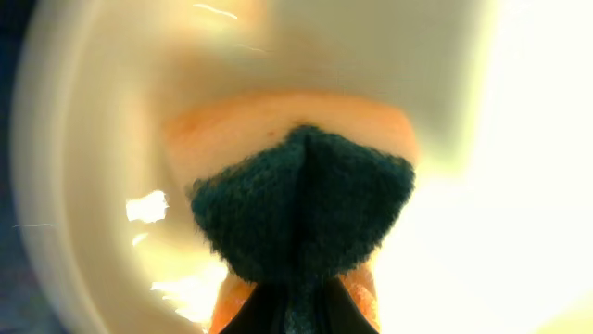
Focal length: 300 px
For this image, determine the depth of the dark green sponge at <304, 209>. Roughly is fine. 0.08 m from the camera.
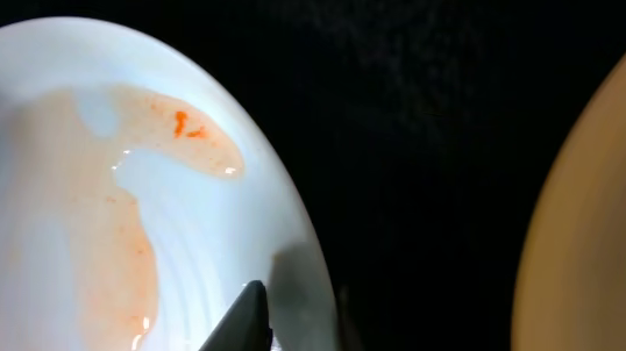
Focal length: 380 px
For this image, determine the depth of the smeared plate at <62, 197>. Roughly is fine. 0.12 m from the camera.
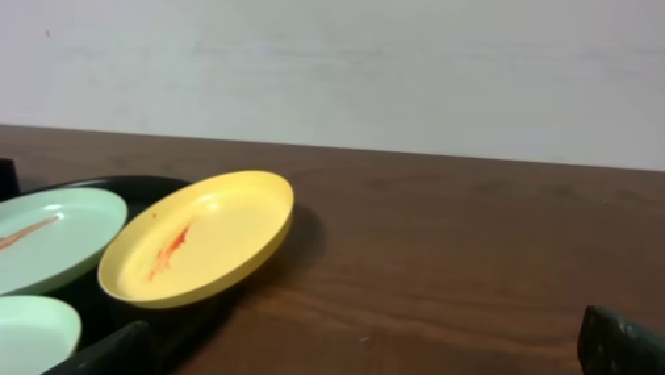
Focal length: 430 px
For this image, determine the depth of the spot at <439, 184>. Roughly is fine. 0.52 m from the camera.
